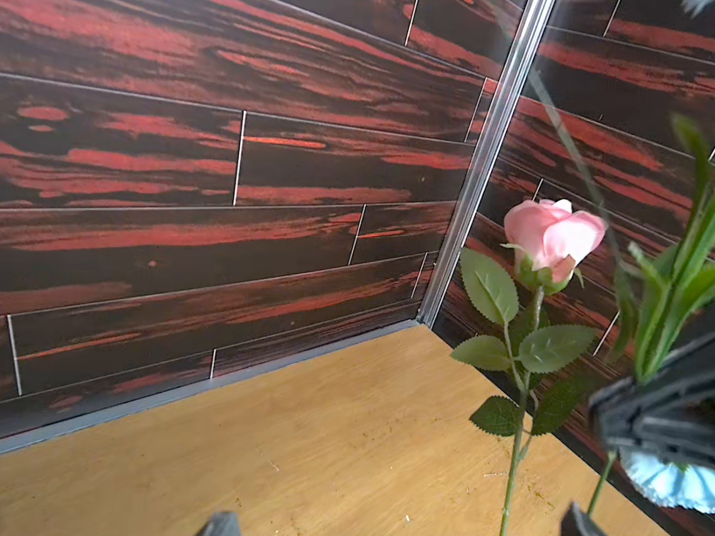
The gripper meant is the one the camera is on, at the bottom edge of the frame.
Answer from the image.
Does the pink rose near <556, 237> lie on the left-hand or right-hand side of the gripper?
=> right
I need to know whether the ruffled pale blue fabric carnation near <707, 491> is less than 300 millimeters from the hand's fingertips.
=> yes
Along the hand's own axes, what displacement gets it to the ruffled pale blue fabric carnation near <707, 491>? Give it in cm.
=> 12.4 right, 5.1 down, 5.1 forward
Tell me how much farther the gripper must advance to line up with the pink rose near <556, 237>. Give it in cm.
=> 19.4
